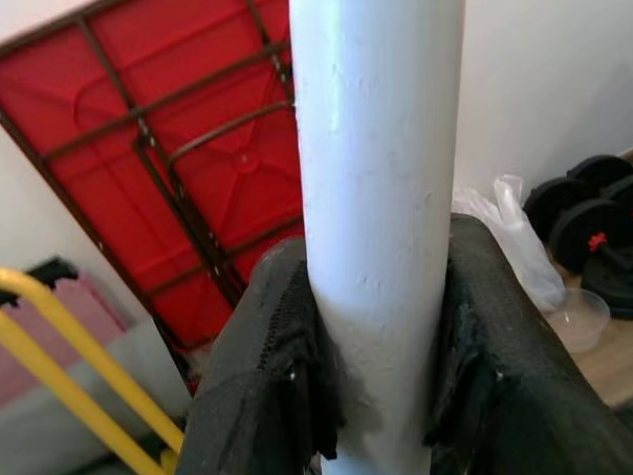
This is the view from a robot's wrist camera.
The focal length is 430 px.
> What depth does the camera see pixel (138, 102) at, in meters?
0.931 m
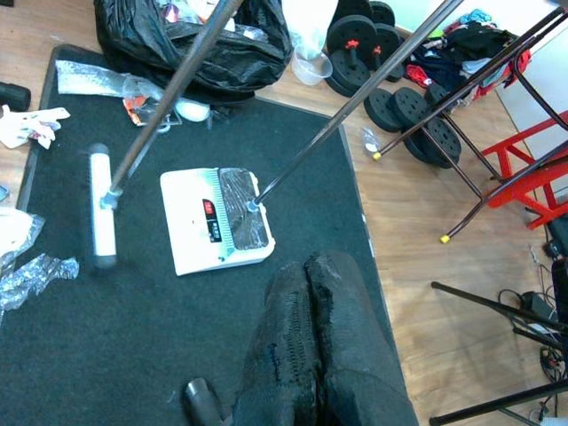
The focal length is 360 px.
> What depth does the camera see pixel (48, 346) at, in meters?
0.632 m
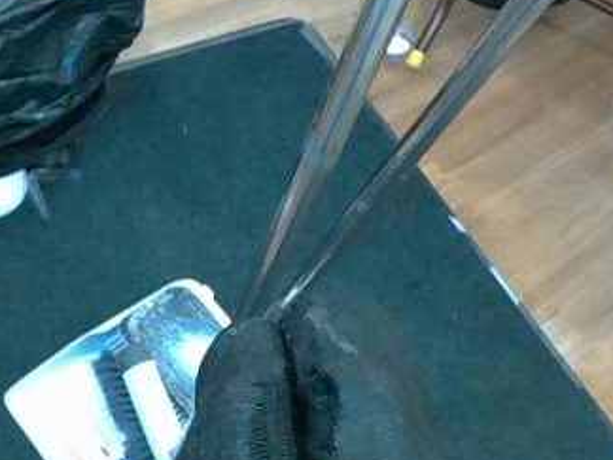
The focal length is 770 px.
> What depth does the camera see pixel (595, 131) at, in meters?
1.296 m
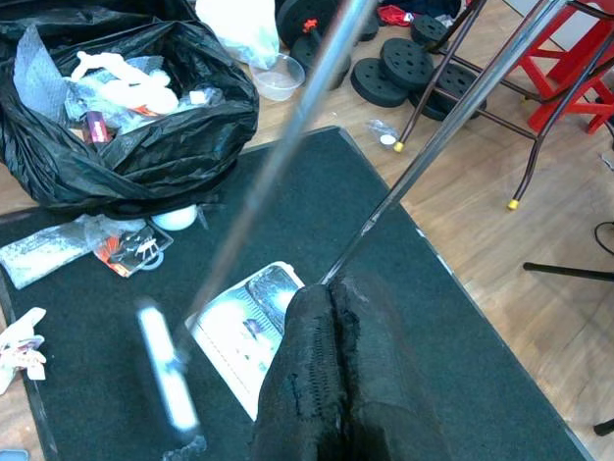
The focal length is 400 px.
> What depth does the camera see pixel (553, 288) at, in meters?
1.096 m
